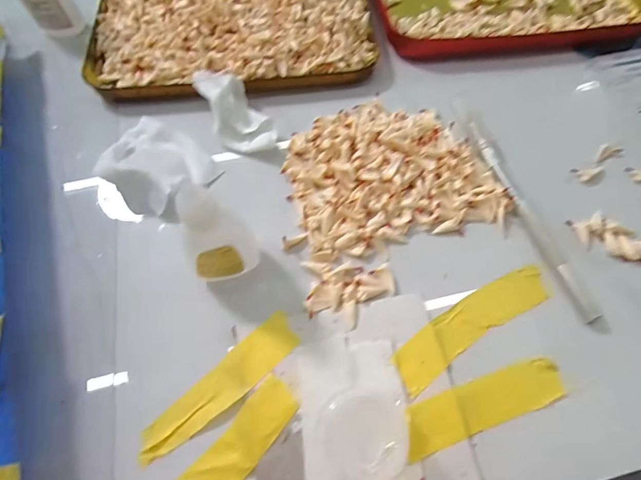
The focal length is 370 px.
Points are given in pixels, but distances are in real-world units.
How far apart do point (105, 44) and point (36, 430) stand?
246 mm

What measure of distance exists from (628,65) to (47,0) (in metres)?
0.41

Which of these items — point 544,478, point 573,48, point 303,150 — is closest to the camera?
point 544,478

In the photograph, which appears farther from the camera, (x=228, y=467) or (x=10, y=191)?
(x=10, y=191)

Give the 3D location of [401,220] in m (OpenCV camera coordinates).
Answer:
(0.046, -0.011, 0.207)

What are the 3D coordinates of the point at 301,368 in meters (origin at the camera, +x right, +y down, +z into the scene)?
(-0.009, 0.060, 0.171)

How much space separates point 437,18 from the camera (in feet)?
0.92

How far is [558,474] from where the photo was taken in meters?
0.16

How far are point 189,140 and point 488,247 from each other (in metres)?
0.19

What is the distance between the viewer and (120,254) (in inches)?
8.09

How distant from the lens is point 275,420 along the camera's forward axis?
0.536 ft

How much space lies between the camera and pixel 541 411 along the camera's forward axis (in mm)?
168

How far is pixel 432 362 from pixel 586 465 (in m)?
0.07

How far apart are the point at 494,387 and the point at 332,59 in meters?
0.22

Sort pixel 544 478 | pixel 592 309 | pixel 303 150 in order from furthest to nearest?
pixel 303 150, pixel 592 309, pixel 544 478

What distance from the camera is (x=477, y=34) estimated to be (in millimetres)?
273

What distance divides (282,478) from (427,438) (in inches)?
2.51

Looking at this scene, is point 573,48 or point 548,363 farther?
point 573,48

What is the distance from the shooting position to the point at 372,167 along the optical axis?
8.39 inches

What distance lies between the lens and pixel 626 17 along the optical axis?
0.28 metres

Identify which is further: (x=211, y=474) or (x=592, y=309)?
(x=592, y=309)

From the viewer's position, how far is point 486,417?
0.17m

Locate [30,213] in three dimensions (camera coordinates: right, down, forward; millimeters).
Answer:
(-161, -15, 205)
